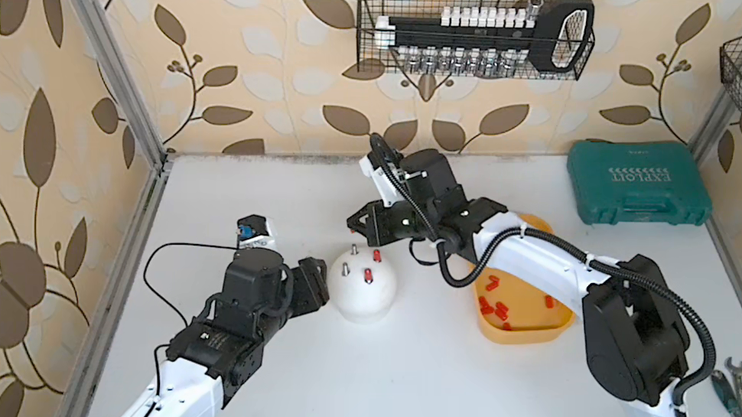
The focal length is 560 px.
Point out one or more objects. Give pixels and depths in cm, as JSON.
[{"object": "socket set rail black", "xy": [555, 35], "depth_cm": 85.6}, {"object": "ratchet wrench green handle", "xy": [730, 387], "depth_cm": 89.3}, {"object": "green plastic tool case", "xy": [615, 182], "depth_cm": 112.5}]
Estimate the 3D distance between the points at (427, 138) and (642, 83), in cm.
44.6
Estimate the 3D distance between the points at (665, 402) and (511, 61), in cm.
54.2
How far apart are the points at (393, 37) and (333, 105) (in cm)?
35.0
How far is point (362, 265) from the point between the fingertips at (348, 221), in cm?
7.9
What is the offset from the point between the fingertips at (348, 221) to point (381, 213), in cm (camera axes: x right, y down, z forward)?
5.6, -1.4, -9.0
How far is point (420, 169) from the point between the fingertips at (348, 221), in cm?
22.2
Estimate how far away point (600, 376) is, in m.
0.592
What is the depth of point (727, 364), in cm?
92.7
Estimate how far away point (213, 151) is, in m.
1.258
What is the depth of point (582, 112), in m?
1.176
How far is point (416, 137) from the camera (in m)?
1.234
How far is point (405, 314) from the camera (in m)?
0.990
